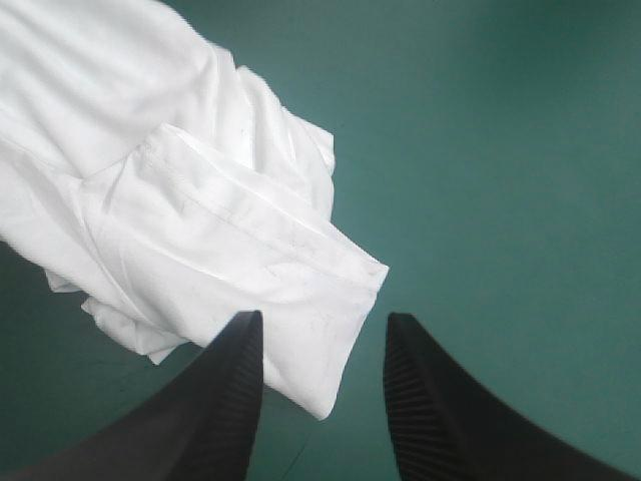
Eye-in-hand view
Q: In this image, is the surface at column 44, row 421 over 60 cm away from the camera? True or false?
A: false
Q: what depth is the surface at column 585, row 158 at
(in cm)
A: 40.6 cm
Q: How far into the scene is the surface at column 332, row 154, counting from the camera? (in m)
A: 0.355 m
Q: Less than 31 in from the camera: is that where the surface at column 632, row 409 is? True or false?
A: true
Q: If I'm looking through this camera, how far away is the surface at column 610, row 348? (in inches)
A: 15.1 in
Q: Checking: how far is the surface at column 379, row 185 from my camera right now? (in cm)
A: 36.5 cm
